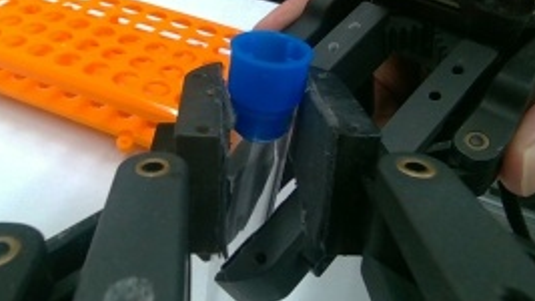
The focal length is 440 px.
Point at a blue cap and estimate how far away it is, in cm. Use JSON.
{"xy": [255, 89], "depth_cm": 9.1}
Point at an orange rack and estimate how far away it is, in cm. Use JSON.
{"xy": [83, 51], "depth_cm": 30.5}
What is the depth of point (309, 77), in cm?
9.7
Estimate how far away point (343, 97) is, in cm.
8.9
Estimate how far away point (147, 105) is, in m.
0.269
